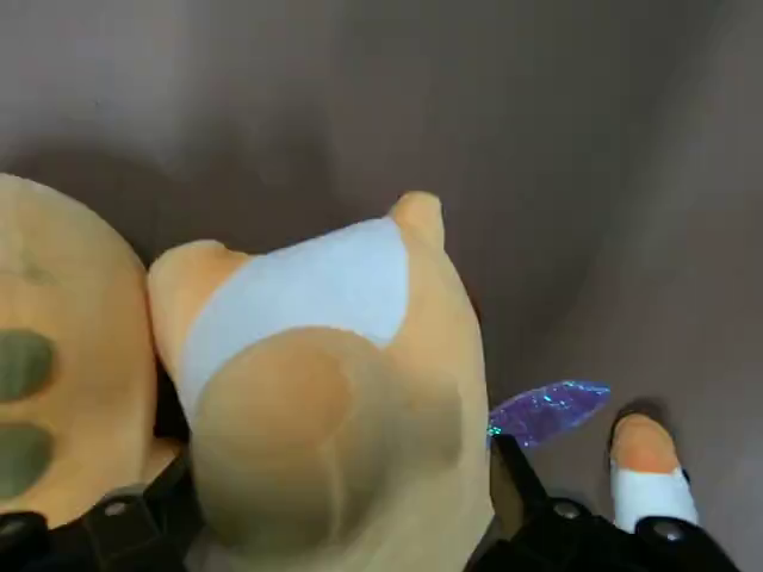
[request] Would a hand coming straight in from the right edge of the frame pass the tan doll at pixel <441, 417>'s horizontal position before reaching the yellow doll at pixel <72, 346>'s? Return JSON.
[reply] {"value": "yes"}
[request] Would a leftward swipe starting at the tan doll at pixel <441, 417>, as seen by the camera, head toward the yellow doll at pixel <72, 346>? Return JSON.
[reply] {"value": "yes"}
